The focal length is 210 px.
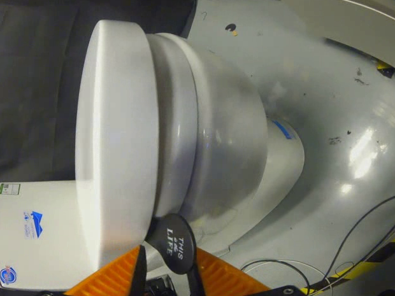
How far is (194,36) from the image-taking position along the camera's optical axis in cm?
72.7

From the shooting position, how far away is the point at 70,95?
827mm

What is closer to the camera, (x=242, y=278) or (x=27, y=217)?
(x=242, y=278)

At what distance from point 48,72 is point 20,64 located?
16.5 cm

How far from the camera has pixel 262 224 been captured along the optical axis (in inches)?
19.32

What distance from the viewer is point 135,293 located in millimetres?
74

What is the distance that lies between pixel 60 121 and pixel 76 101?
14.6 centimetres

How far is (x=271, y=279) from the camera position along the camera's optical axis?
433 millimetres

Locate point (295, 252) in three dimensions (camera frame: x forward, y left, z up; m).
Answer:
(0.407, -0.250, -0.279)

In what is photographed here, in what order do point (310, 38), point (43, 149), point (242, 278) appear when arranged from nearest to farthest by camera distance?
point (242, 278), point (310, 38), point (43, 149)

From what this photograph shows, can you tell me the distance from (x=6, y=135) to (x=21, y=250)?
81.3cm

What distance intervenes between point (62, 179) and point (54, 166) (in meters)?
0.10

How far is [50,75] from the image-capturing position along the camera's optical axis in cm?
72.5

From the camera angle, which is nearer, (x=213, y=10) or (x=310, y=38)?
(x=310, y=38)

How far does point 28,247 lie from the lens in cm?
29.1

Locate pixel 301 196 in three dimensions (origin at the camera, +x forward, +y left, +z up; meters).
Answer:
(0.423, -0.242, -0.121)

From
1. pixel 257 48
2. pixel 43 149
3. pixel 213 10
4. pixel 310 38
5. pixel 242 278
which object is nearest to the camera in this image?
pixel 242 278

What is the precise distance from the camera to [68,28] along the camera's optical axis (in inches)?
25.24

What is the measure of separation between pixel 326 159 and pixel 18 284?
71.9 cm

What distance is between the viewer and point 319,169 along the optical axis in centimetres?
40.0

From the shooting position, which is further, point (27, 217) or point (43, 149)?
point (43, 149)

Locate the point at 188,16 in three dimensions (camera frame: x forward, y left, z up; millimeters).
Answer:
(866, 15, 776)

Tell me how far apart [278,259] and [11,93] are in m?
1.27
